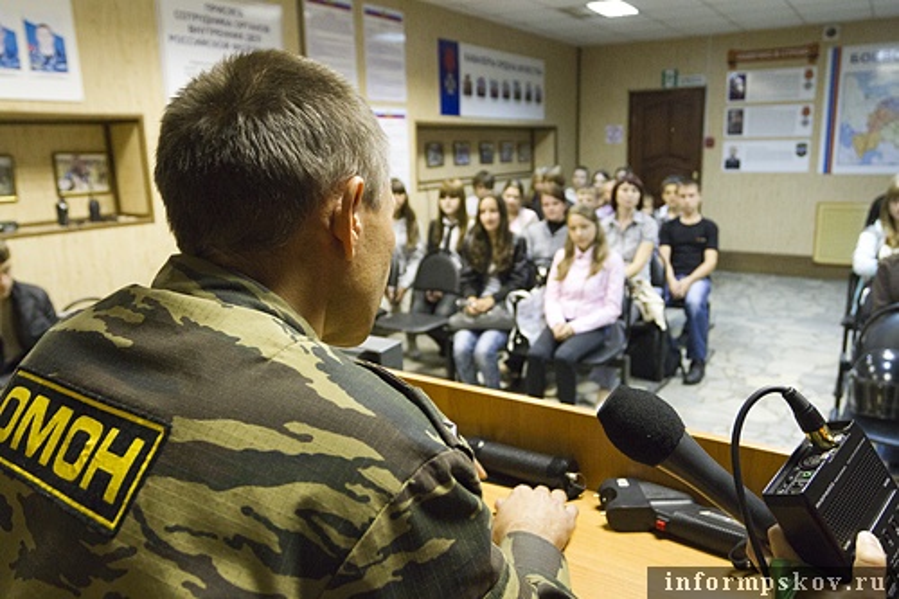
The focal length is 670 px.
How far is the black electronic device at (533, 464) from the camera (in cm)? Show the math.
Edges: (475, 457), (584, 482)
True size across the view ≈ 23.6 cm
Size in pixels = √((584 − 475)² + (482 − 457)²) = 112 px
Distance = focal length × true size ÷ size in pixels = 670 × 23.6 ÷ 112 = 141.2 cm
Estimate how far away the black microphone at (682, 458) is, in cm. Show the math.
Edges: (601, 405), (774, 520)
True size across the view ≈ 27.9 cm
Size in pixels = √((774 − 601)² + (520 − 405)²) = 208 px
Distance = focal length × true size ÷ size in pixels = 670 × 27.9 ÷ 208 = 89.9 cm
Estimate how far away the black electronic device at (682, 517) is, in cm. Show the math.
Edges: (598, 496), (746, 541)
True size across the view ≈ 29.1 cm
Size in pixels = √((746 − 598)² + (541 − 496)²) = 155 px
Distance = focal length × true size ÷ size in pixels = 670 × 29.1 ÷ 155 = 125.8 cm
